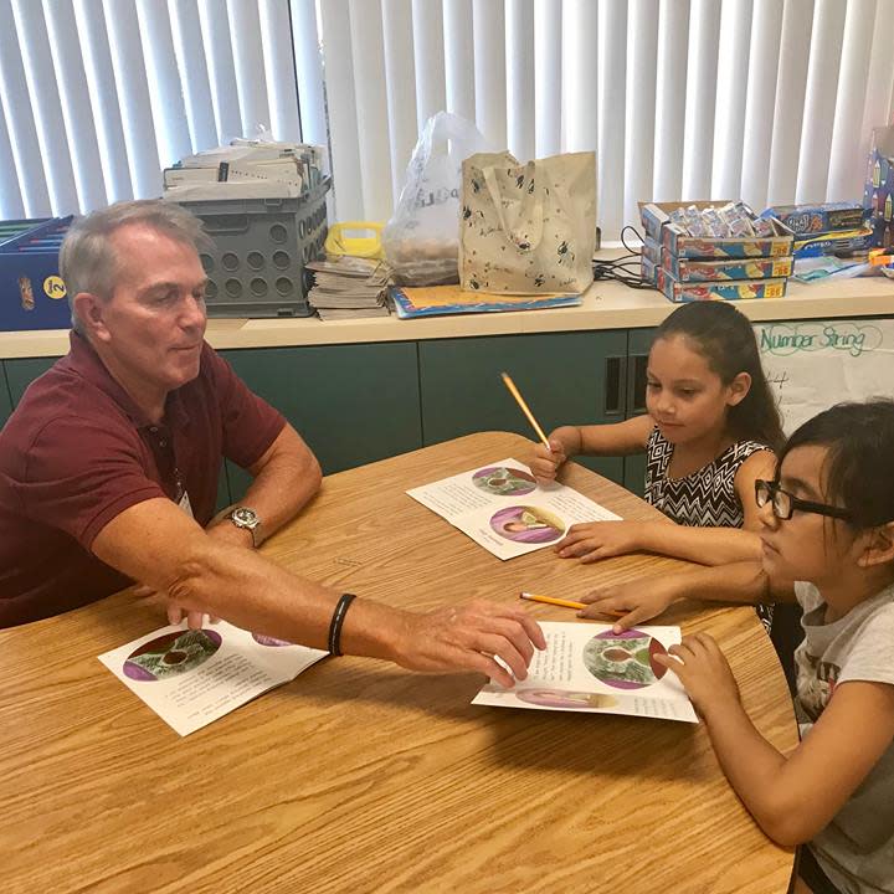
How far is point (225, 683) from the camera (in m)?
1.154
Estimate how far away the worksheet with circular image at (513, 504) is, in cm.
151.1
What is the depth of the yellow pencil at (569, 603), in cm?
124.0
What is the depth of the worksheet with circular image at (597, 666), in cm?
107.3
